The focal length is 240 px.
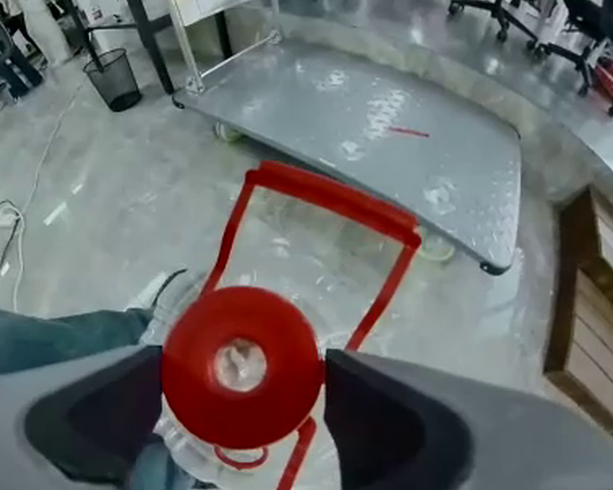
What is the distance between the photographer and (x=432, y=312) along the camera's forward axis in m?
0.626

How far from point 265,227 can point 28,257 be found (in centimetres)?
88.6

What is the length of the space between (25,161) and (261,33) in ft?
4.763

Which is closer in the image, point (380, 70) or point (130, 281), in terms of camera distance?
point (130, 281)

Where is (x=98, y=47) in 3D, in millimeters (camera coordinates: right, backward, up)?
(-1775, -1294, 1820)

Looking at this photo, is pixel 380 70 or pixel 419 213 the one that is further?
pixel 380 70

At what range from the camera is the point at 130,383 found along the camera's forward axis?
6.0cm

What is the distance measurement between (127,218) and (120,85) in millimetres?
772

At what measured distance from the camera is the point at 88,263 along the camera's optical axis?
1.842 ft

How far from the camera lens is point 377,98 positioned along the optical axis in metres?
0.718

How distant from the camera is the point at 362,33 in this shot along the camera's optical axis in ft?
2.592

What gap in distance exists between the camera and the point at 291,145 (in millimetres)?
599

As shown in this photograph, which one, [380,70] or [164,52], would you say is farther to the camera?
[164,52]

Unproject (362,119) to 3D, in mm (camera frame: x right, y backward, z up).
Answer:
(171, -662, 352)

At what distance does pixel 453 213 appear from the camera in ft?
1.768

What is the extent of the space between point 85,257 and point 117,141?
1.884 ft

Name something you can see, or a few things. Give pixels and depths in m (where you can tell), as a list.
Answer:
- red cap (244, 365)
- silver cart (370, 127): 0.647 m

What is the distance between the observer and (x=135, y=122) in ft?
2.856
